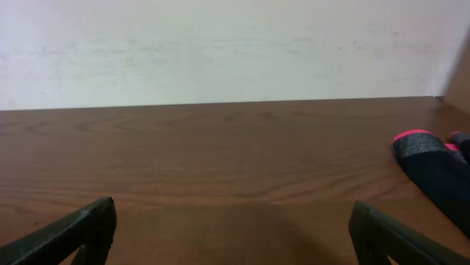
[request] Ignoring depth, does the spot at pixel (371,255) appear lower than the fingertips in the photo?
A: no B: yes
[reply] B
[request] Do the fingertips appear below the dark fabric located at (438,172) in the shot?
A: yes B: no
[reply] A
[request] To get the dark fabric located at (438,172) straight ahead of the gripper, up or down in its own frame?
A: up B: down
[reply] B
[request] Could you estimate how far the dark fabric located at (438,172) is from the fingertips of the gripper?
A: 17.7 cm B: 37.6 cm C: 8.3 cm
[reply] B
